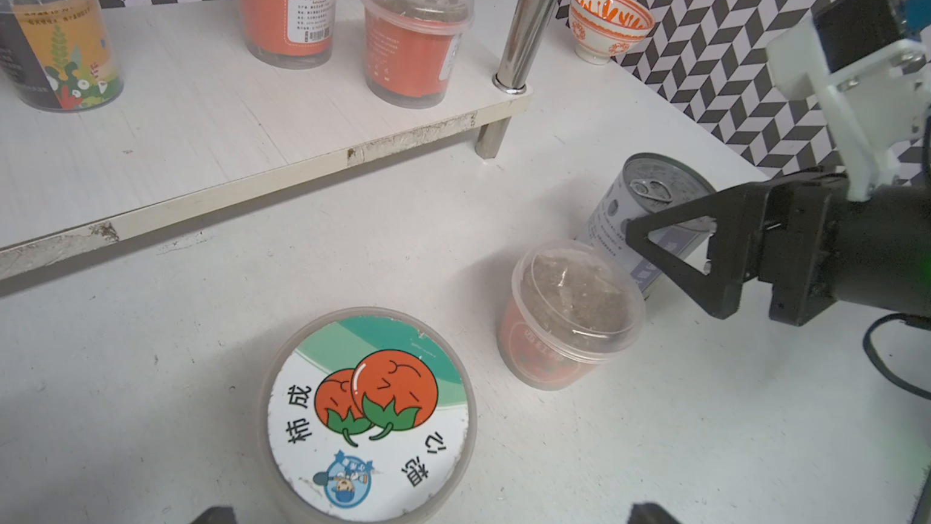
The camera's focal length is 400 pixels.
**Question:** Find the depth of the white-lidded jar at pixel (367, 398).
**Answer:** 6.1 in

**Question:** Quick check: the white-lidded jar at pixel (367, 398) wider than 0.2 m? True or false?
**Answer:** false

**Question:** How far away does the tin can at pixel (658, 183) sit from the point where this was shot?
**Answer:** 11.2 in

